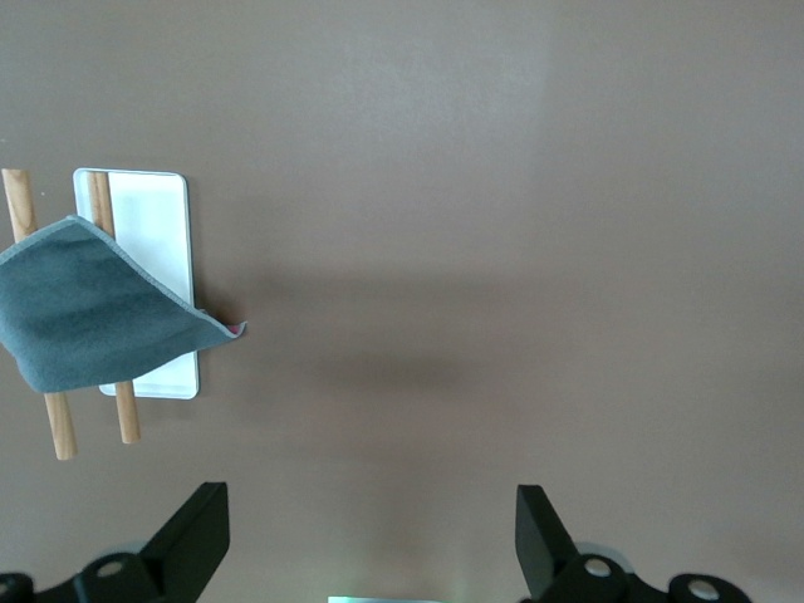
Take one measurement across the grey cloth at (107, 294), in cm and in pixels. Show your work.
True size: about 14.1 cm
Edge pixels: (76, 216), (139, 375)
Size in the image = sqrt((139 - 76)^2 + (375 - 216)^2) = 171 px
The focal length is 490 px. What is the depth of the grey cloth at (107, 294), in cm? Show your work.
Distance from the camera = focal length * true size / size in the image = 490 * 14.1 / 171 = 40.4 cm
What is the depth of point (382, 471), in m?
0.57
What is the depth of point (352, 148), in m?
0.47
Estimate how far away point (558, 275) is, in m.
0.51
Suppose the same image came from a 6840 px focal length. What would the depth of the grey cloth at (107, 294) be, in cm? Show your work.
Distance from the camera = focal length * true size / size in the image = 6840 * 14.1 / 171 = 564.0 cm
